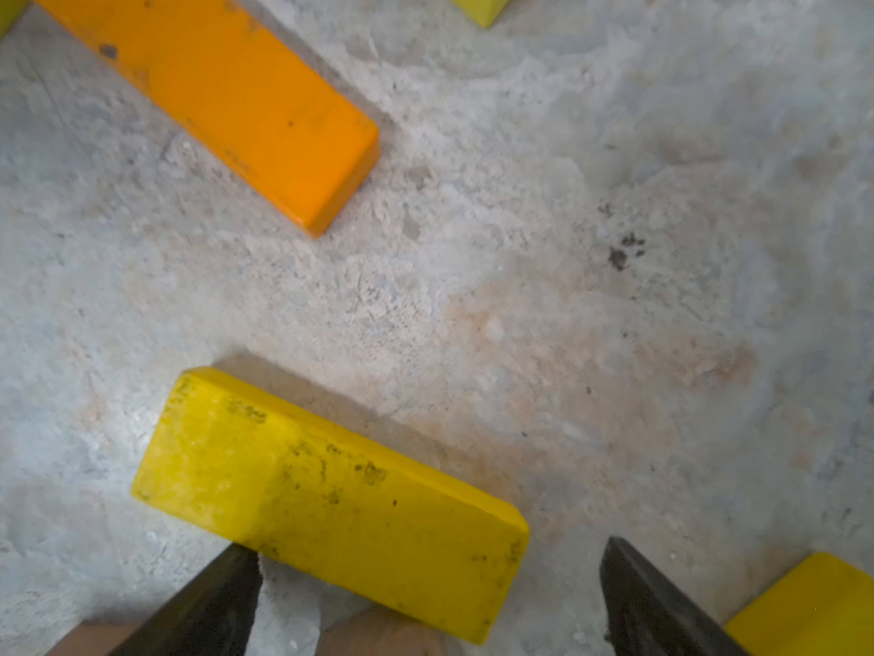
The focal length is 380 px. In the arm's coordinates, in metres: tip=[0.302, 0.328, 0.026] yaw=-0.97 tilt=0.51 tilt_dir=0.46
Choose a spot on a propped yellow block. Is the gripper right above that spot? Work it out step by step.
Propped yellow block: at (332, 500)
Going straight down, the gripper lands at: (425, 554)
Gap right in the picture ≈ -0.021 m
Gap up in the picture ≈ 0.015 m
Picture right, in the arm's axes = (cos(yaw), sin(yaw)) = (cos(-0.97), sin(-0.97)) = (0.565, -0.825)
Picture up, in the arm's axes = (-sin(yaw), cos(yaw)) = (0.825, 0.565)
Move = gap right * picture right + gap up * picture up = -0.021 * (0.565, -0.825) + 0.015 * (0.825, 0.565) = (0.001, 0.026) m
Goal = tip + move = (0.302, 0.328) + (0.001, 0.026) = (0.303, 0.354) m
Length of the move = sqrt(0.001^2 + 0.026^2) = 0.026 m
Lined up (within 0.02 m)? 0.026 >= 0.02, so no
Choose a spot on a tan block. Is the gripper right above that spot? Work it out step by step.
Tan block: at (355, 637)
Going straight down, the gripper lands at: (425, 554)
Gap right in the picture ≈ -0.017 m
Gap up in the picture ≈ -0.019 m
Picture right, in the arm's axes = (cos(yaw), sin(yaw)) = (cos(-0.97), sin(-0.97)) = (0.565, -0.825)
Picture up, in the arm's axes = (-sin(yaw), cos(yaw)) = (0.825, 0.565)
Move = gap right * picture right + gap up * picture up = -0.017 * (0.565, -0.825) + (-0.019) * (0.825, 0.565) = (-0.025, 0.003) m
Goal = tip + move = (0.302, 0.328) + (-0.025, 0.003) = (0.277, 0.331) m
Length of the move = sqrt((-0.025)^2 + 0.003^2) = 0.025 m
Lined up (within 0.02 m)? 0.025 >= 0.02, so no
